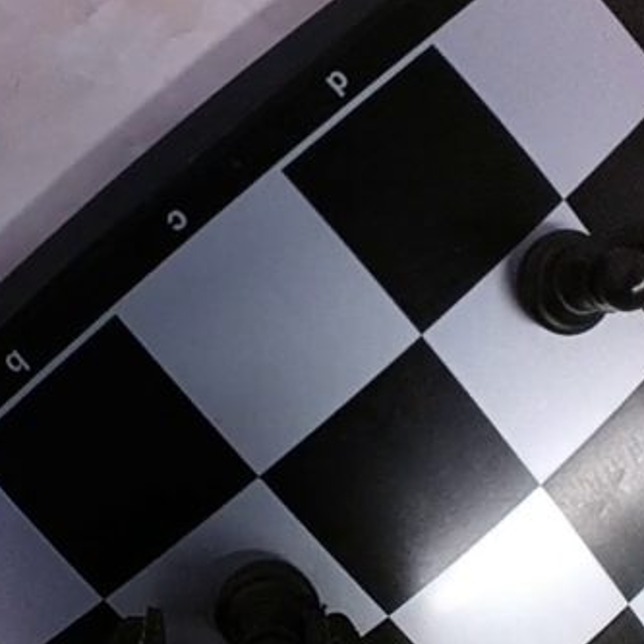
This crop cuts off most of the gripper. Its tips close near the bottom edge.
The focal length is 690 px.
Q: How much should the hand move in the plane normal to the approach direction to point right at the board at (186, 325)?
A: 0.3 inches left; 1.6 inches up
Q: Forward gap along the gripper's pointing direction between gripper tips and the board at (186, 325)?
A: approx. 1.0 inches
